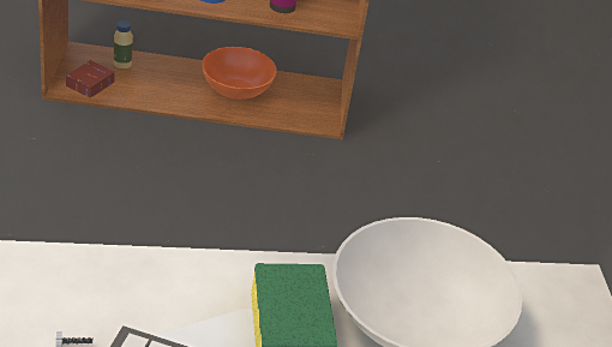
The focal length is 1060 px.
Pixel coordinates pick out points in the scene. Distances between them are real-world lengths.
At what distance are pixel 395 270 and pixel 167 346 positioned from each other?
0.722ft

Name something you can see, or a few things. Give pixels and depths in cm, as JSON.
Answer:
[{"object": "bowl", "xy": [426, 288], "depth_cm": 91.8}, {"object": "sponge", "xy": [293, 319], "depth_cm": 82.4}]

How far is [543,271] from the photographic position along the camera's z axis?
3.151 feet

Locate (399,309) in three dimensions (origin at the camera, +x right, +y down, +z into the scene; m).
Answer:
(0.079, 0.115, 0.895)

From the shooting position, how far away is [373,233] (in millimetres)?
916

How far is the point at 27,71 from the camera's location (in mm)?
2409

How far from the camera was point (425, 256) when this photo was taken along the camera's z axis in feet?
3.05

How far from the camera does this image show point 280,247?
2.06 m

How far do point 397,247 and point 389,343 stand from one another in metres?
0.13

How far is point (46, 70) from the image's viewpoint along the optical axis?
230.6 centimetres

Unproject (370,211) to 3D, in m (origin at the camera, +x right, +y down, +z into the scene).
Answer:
(0.133, 0.080, 2.184)

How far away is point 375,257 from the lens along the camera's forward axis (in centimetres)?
91.7

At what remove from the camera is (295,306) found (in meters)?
0.83
